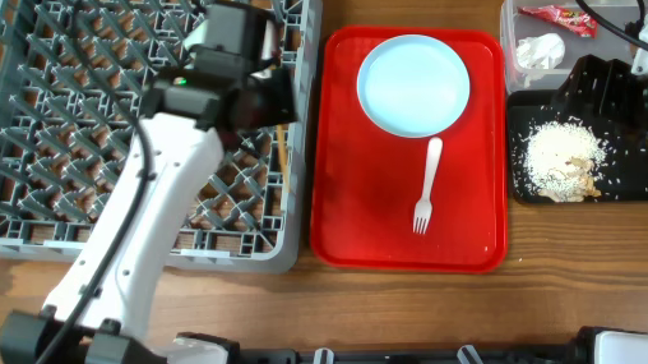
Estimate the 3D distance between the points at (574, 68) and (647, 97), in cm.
9.2
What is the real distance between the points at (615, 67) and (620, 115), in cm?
5.2
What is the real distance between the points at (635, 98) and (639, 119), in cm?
2.3
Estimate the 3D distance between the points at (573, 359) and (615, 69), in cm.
35.2
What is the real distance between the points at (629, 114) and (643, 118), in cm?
1.7
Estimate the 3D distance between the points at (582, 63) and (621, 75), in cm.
4.3
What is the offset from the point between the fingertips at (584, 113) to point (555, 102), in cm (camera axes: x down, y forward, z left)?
-1.0, -3.2, 4.6
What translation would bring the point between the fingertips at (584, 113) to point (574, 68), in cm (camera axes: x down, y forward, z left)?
-4.5, -7.2, 3.7
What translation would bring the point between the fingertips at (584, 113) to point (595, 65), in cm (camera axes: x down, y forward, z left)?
-4.5, -8.6, 1.9
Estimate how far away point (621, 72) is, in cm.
62.3
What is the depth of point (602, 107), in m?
0.613
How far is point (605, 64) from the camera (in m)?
0.629
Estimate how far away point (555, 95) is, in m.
0.700
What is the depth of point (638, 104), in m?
0.599
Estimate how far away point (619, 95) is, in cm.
62.0
